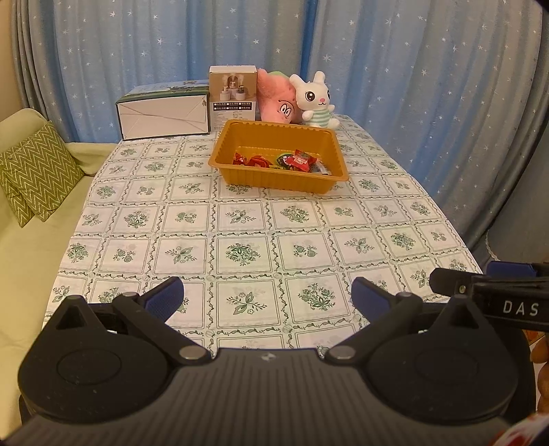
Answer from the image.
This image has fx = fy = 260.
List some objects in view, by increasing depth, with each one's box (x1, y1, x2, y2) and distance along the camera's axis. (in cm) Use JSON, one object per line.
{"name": "red snack packet", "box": [286, 155, 310, 172], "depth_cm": 50.7}
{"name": "red snack packet", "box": [246, 155, 271, 168], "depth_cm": 54.2}
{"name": "red snack packet", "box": [233, 152, 247, 165], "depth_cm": 55.3}
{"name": "orange plastic tray", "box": [209, 120, 349, 194], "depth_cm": 61.8}
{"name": "white cardboard box", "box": [116, 80, 210, 140], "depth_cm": 61.9}
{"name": "brown cardboard box", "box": [209, 66, 257, 131], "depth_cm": 63.1}
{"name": "white bunny plush toy", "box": [289, 71, 340, 129], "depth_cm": 65.6}
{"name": "pink plush toy", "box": [257, 69, 302, 124], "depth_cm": 68.6}

